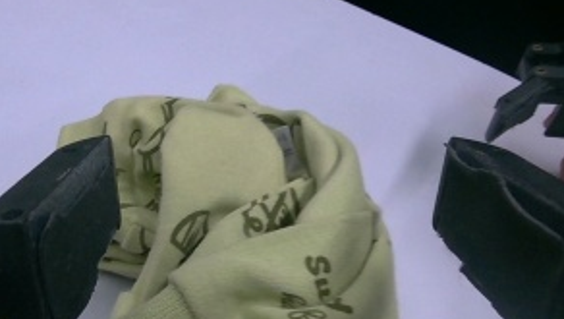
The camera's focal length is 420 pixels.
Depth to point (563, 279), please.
Approximately 0.071 meters
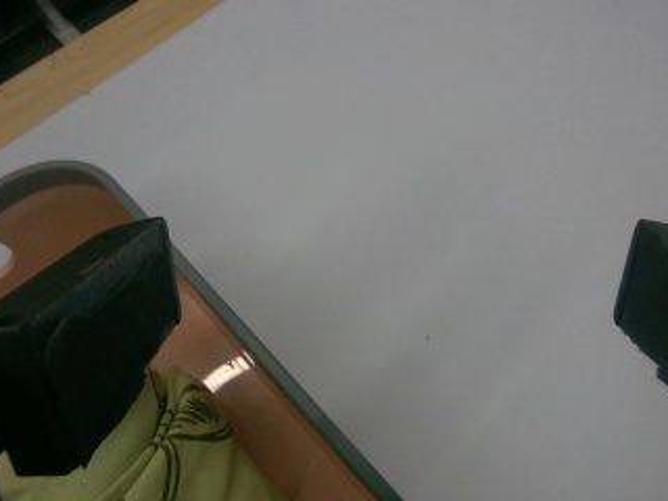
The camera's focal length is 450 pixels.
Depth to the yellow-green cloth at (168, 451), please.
Approximately 0.159 meters
